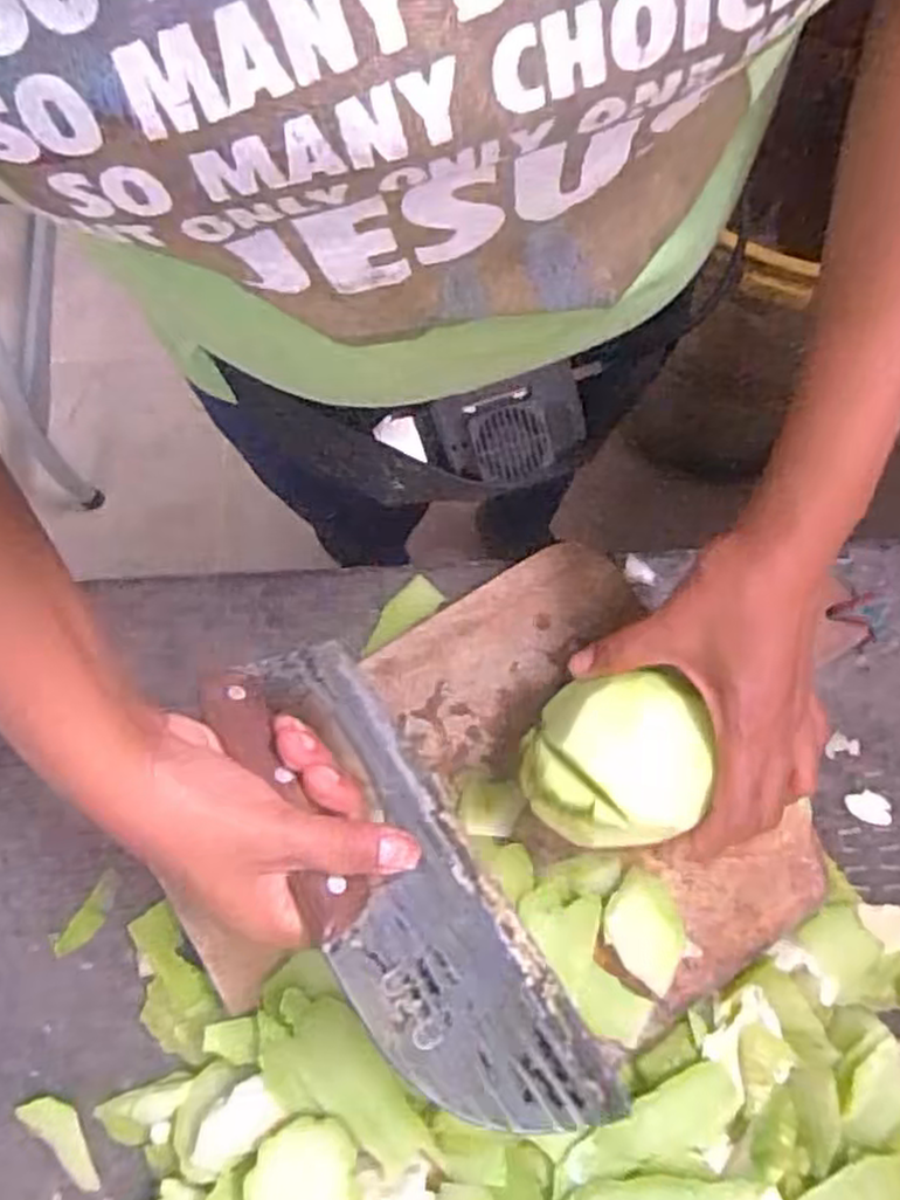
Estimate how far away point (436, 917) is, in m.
0.341
